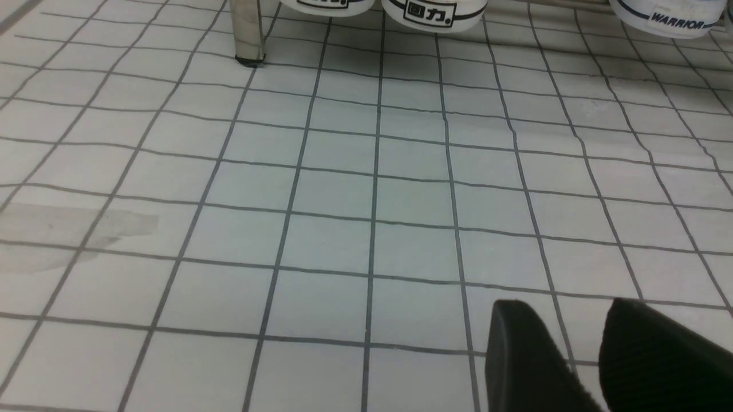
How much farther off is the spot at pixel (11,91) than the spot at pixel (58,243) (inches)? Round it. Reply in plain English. Behind the spot at pixel (58,243), at a greater camera distance, sits the spot at pixel (11,91), by 5 inches.
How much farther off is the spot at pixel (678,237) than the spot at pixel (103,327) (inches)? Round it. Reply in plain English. Behind the spot at pixel (103,327), at a greater camera distance, sits the spot at pixel (678,237), by 4 inches.
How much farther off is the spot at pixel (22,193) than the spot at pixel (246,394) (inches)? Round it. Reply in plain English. Behind the spot at pixel (246,394), at a greater camera distance, sits the spot at pixel (22,193), by 4 inches.
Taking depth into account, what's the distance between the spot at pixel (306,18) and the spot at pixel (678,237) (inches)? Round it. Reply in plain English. The estimated distance from the spot at pixel (678,237) to the spot at pixel (306,18) is 18 inches.
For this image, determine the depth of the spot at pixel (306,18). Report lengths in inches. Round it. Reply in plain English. The spot at pixel (306,18) has a depth from the camera of 24 inches.
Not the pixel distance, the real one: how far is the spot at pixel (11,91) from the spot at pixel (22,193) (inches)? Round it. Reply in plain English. The vector from the spot at pixel (11,91) to the spot at pixel (22,193) has a length of 6 inches.
